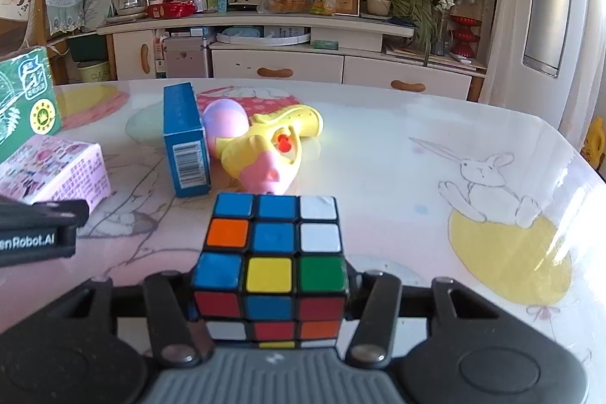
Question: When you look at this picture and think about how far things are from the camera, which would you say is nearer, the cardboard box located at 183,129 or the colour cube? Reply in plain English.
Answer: That's the colour cube.

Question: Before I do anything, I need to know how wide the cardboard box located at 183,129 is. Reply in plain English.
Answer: Maybe 25 mm.

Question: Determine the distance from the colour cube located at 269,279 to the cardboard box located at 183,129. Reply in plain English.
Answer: Roughly 129 mm.

